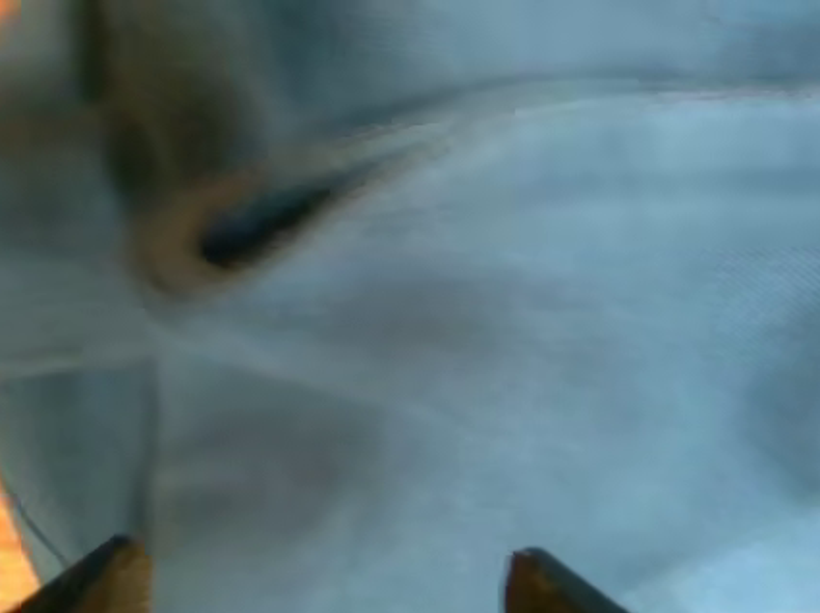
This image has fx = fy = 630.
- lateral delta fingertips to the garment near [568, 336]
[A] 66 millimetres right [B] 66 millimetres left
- [A] 66 millimetres right
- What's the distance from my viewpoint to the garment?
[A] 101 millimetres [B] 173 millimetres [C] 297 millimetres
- [B] 173 millimetres
